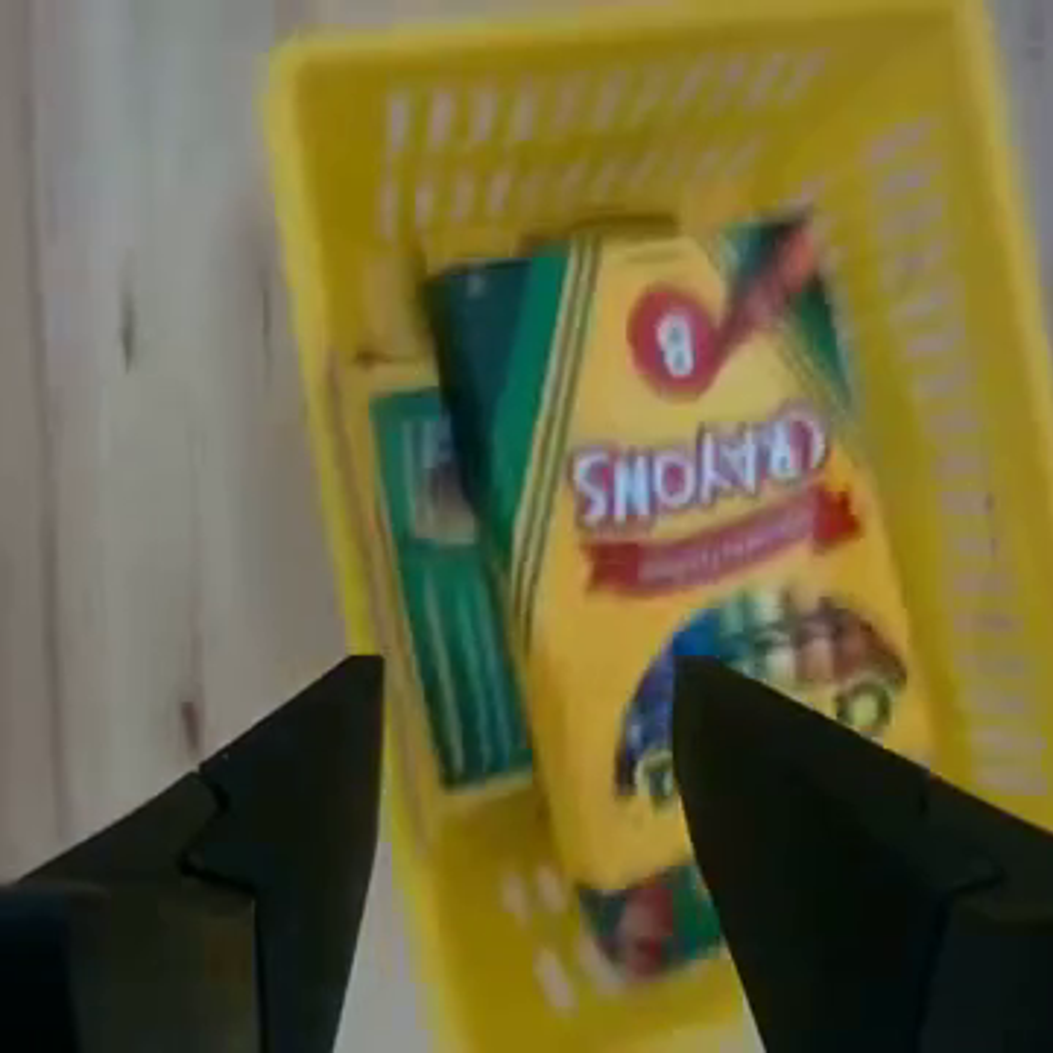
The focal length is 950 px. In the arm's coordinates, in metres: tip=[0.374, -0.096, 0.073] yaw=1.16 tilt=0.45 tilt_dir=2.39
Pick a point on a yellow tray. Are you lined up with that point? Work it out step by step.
Yellow tray: at (507, 130)
Where the gripper would land: (465, 666)
Gap right in the picture ≈ 0.006 m
Gap up in the picture ≈ 0.088 m
Picture right, in the arm's axes = (cos(yaw), sin(yaw)) = (cos(1.16), sin(1.16)) = (0.399, 0.917)
Picture up, in the arm's axes = (-sin(yaw), cos(yaw)) = (-0.917, 0.399)
Move = gap right × picture right + gap up × picture up = 0.006 × (0.399, 0.917) + 0.088 × (-0.917, 0.399) = (-0.078, 0.041) m
Goal = tip + move = (0.374, -0.096) + (-0.078, 0.041) = (0.296, -0.055) m
Distance to move = √((-0.078)² + 0.041²) = 0.088 m
Lined up (within 0.02 m)? 0.088 ≥ 0.02, so no
